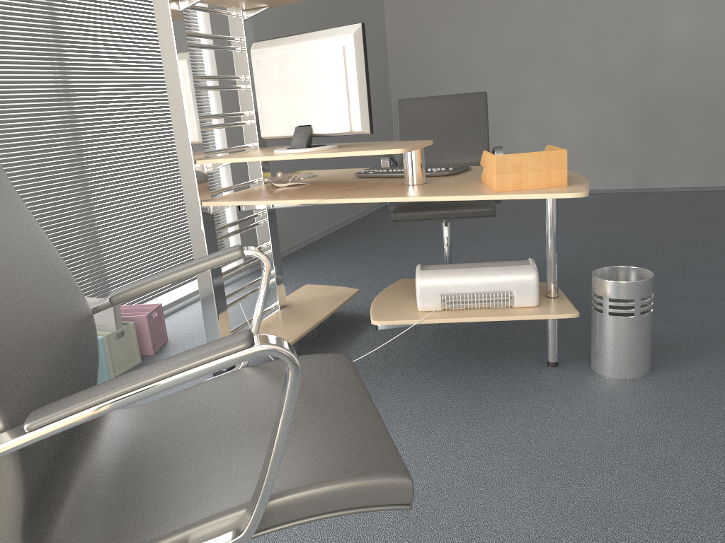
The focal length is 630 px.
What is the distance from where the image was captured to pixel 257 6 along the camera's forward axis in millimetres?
2560

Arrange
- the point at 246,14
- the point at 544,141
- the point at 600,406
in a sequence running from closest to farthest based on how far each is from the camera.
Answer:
the point at 600,406
the point at 246,14
the point at 544,141

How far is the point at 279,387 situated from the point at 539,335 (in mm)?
1825

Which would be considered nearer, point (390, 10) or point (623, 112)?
point (623, 112)

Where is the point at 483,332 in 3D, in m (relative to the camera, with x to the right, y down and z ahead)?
(0.54, 0.28, 2.83)

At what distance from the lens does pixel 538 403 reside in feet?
7.05

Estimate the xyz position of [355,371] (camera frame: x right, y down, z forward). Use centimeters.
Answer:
(-1, 20, 124)

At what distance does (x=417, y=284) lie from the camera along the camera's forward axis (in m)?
2.27

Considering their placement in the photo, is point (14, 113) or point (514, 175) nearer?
point (514, 175)

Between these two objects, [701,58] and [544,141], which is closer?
[701,58]

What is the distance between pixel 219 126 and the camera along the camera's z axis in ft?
8.34

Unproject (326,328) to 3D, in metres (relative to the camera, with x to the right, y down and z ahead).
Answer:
(-0.18, 0.28, 3.06)

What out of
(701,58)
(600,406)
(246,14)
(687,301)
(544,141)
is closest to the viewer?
(600,406)

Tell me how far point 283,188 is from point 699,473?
5.64ft

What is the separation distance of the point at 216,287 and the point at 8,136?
1.13 metres

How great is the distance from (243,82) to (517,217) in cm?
319

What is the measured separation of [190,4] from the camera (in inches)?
88.4

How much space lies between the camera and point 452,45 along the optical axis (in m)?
6.30

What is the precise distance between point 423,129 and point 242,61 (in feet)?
3.57

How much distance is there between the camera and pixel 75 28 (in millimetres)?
2976

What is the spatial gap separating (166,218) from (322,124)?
1.64 m

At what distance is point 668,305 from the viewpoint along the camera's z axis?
9.72 feet

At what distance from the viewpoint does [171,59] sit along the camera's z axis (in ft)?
7.45
